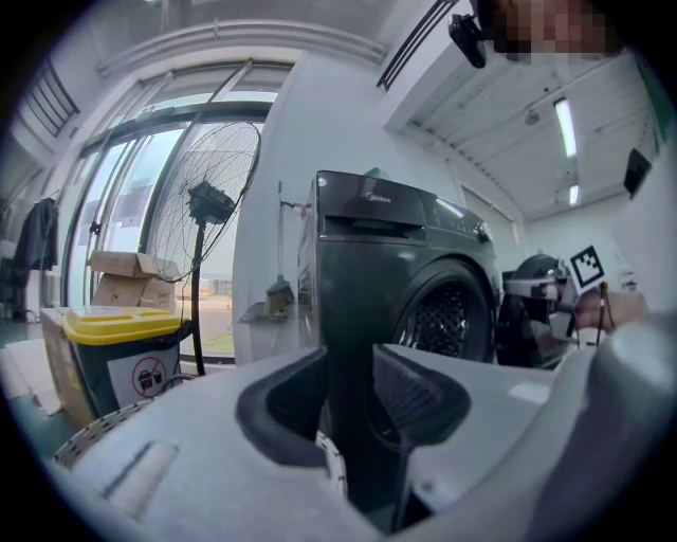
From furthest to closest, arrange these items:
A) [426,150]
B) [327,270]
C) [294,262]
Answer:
[426,150] > [294,262] > [327,270]

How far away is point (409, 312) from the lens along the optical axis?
0.818ft

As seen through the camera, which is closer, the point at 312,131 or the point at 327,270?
the point at 327,270

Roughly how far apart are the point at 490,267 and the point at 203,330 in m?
1.674

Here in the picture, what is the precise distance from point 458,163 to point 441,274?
9.181ft

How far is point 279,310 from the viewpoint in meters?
0.715

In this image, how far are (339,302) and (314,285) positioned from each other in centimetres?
4.0

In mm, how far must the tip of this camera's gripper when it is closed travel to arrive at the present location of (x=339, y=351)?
113

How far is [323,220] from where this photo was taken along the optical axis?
0.229 meters

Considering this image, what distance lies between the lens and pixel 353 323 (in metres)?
0.215

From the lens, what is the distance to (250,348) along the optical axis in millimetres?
623

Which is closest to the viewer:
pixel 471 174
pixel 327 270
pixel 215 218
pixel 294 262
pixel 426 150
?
pixel 327 270

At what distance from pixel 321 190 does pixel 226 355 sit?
1.354 metres

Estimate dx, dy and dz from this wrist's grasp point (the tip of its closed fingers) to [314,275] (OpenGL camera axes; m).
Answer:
(-0.051, 0.044, -0.105)

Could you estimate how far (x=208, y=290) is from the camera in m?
0.974

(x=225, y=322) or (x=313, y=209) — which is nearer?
(x=313, y=209)

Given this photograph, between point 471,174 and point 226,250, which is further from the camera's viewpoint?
point 471,174

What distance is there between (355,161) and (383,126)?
2.596 feet

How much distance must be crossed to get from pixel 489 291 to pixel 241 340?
3.654ft

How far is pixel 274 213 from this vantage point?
916 mm

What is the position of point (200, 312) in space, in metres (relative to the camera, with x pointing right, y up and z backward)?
(-1.103, -0.333, -0.938)

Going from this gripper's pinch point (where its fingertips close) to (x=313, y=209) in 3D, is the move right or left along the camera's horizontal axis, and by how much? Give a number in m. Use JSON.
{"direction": "left", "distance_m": 0.057}

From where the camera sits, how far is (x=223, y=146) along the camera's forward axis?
0.988 metres

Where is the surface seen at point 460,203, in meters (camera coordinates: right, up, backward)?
(1.495, 0.852, -1.732)

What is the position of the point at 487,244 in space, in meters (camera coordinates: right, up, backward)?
(0.429, 0.076, -0.388)

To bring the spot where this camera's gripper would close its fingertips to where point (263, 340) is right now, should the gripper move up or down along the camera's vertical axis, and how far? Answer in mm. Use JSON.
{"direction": "down", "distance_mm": 269}

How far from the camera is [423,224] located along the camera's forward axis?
285mm
